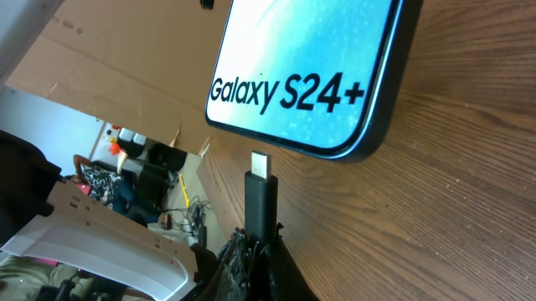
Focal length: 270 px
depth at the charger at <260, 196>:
8.5 centimetres.
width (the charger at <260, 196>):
1.1 centimetres.
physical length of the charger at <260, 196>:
2.8 centimetres.
